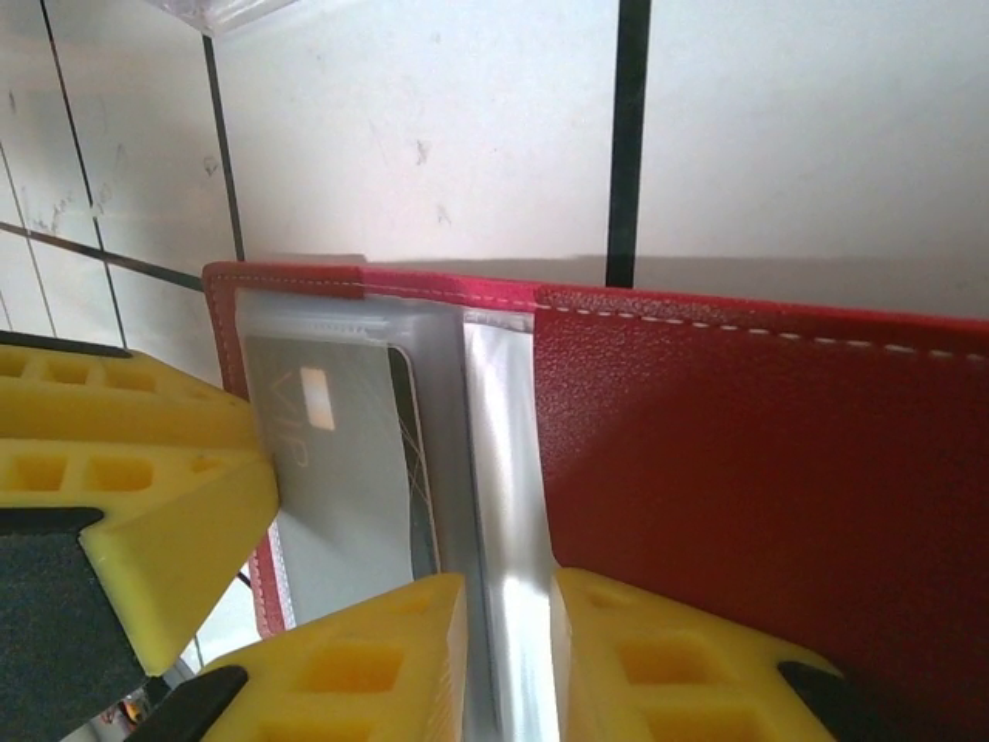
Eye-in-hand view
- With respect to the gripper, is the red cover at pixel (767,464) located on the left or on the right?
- right
